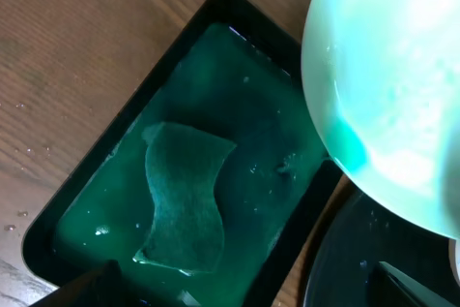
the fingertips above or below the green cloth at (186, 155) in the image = Below.
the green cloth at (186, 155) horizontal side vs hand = Left.
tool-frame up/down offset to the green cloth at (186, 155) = Down by 4.0 centimeters.
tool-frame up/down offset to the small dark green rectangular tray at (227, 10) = Up by 7.5 centimeters.
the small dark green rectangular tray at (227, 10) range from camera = 28.6 centimeters.
